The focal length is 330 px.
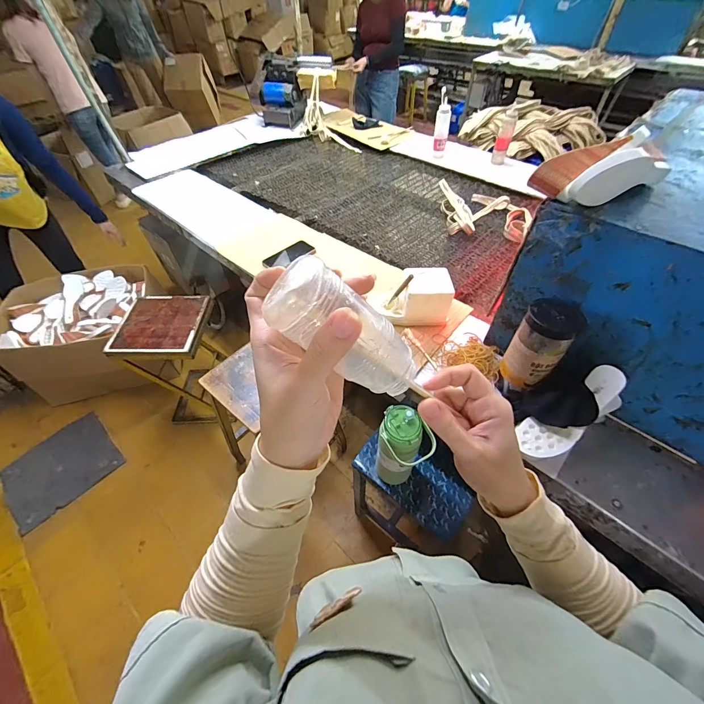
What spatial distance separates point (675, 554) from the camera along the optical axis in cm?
52.7

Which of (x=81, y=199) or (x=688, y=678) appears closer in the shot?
(x=688, y=678)

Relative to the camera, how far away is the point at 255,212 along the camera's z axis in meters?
1.228

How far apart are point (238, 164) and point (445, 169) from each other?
975 millimetres

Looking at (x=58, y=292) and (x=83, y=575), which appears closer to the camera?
(x=83, y=575)

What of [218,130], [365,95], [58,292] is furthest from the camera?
[365,95]

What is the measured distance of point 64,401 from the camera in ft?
5.243

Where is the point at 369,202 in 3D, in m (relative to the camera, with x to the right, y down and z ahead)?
(0.070, -0.601, 1.325)

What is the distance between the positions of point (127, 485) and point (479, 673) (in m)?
1.665

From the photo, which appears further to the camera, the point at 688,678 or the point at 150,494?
the point at 150,494

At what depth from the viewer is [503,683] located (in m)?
0.195

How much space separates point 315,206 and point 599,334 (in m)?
1.051

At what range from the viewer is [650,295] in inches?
20.10

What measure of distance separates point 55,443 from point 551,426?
1.954 meters

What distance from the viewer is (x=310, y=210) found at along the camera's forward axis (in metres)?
1.264

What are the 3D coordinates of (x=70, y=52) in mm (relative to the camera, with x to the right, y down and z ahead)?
(-1013, -1076, 1180)

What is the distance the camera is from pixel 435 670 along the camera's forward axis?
7.85 inches

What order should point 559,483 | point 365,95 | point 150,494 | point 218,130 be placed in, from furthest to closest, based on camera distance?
point 365,95, point 218,130, point 150,494, point 559,483

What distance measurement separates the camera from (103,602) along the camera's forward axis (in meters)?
1.146

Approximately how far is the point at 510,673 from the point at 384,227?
4.010 ft

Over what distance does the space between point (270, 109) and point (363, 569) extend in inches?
80.61

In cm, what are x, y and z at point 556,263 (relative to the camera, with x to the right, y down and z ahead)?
(35.9, -15.5, 57.6)

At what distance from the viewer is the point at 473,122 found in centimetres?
165.1
